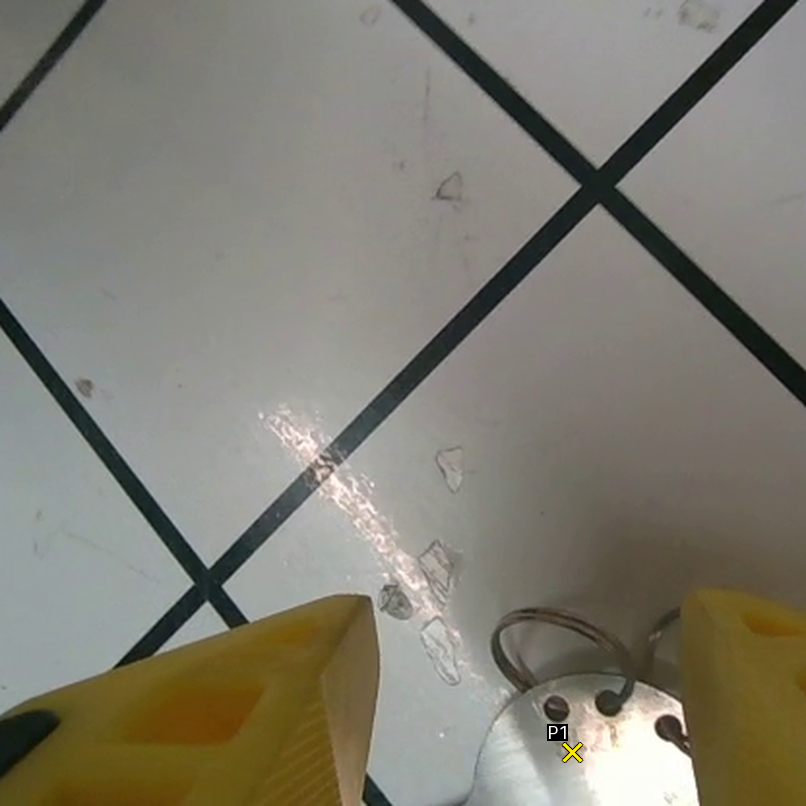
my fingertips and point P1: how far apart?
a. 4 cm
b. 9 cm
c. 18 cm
a.
